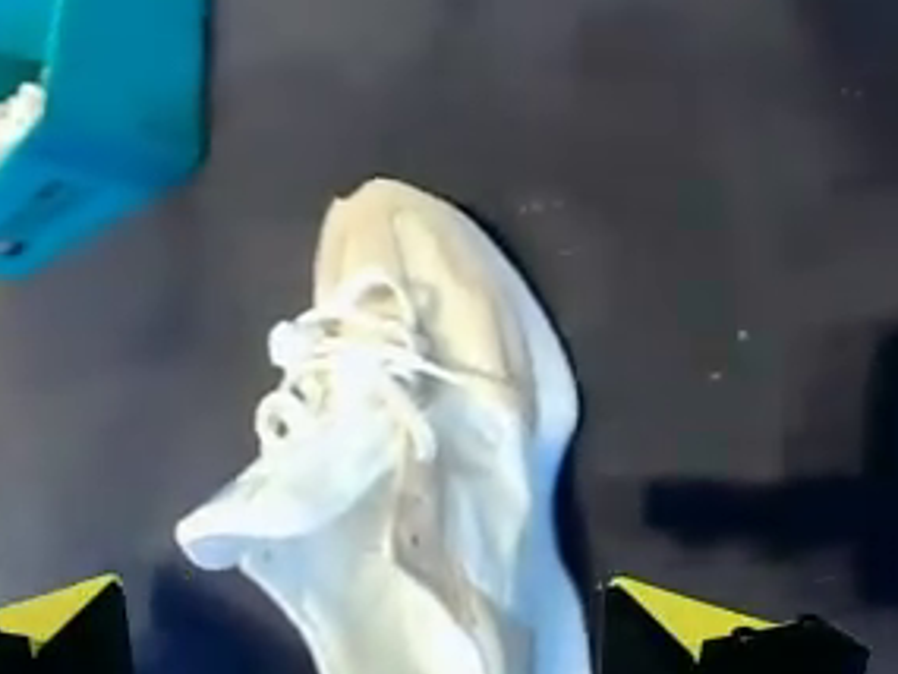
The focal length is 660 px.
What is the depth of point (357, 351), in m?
0.258
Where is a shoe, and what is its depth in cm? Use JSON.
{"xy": [392, 518], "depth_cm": 21.4}
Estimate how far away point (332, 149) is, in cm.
40.0
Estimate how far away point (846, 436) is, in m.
0.212
